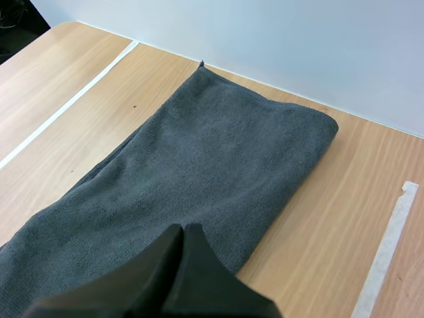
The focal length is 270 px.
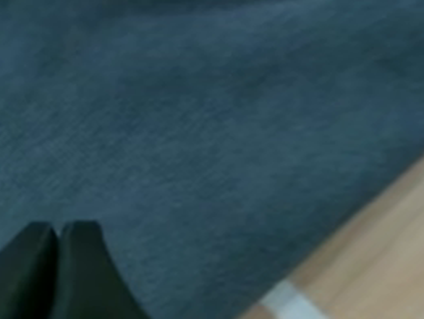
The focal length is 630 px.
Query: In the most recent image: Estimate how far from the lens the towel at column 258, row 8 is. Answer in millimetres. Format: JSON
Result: {"value_mm": 260}
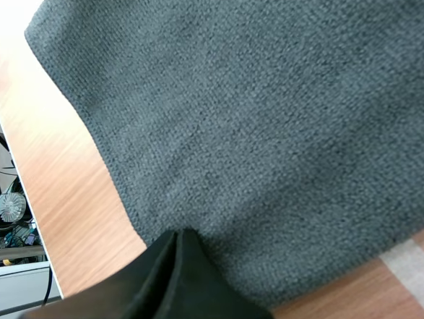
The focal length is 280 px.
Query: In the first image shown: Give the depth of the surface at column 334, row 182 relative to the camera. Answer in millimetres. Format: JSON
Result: {"value_mm": 271}
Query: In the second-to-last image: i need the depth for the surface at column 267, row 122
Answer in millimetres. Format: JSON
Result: {"value_mm": 244}
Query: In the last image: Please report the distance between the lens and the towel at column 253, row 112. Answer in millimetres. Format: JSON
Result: {"value_mm": 118}
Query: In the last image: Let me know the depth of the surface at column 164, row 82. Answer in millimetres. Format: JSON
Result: {"value_mm": 133}
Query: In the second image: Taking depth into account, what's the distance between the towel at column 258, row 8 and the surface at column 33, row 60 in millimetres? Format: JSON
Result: {"value_mm": 96}
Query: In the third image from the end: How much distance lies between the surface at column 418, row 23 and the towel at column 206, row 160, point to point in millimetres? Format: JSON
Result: {"value_mm": 219}
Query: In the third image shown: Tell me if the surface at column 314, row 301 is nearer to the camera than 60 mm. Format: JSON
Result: {"value": false}
